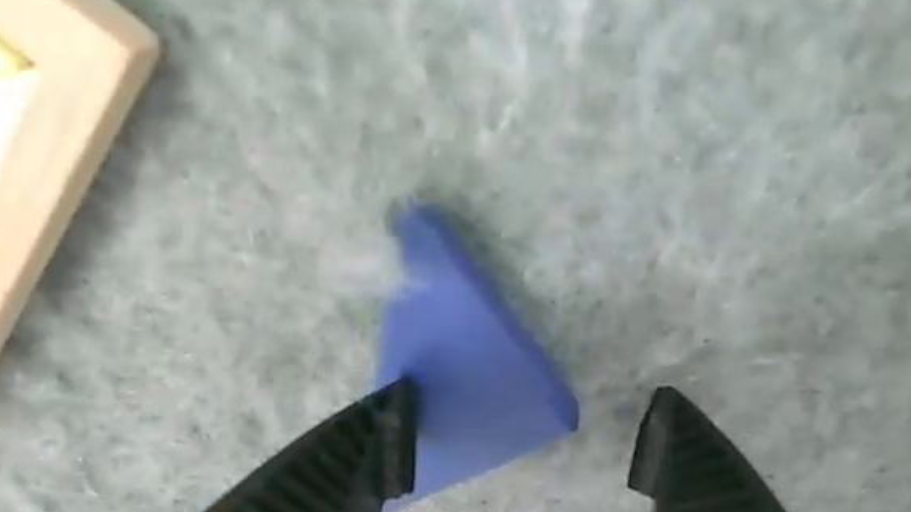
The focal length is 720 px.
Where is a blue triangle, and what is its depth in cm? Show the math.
Position in the image: (496, 400)
Endpoints: (402, 262), (488, 471)
Apparent size = sqrt((488 - 402)^2 + (471 - 262)^2) = 226 px
True size: about 3.8 cm
Depth = focal length * true size / apparent size = 720 * 3.8 / 226 = 12.1 cm
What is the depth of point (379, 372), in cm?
12.1
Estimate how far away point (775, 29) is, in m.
0.091
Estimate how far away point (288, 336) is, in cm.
12.1
